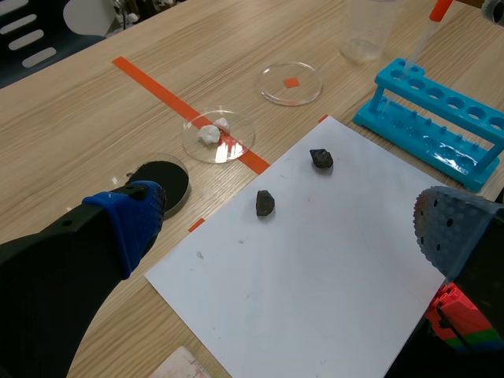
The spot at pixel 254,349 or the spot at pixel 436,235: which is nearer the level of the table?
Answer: The spot at pixel 254,349.
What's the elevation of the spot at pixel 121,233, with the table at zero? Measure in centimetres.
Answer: About 20.6 centimetres.
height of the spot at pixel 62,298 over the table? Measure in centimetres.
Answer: About 21.7 centimetres.
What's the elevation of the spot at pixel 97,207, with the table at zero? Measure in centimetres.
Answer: About 21.5 centimetres.
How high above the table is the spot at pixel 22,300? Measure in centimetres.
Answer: About 22.7 centimetres.
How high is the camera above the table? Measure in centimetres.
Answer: About 28.7 centimetres.
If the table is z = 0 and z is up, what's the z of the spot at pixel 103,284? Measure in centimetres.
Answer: About 20.2 centimetres.
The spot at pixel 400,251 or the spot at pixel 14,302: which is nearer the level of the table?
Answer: The spot at pixel 400,251.
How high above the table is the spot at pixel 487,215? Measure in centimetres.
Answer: About 22.0 centimetres.
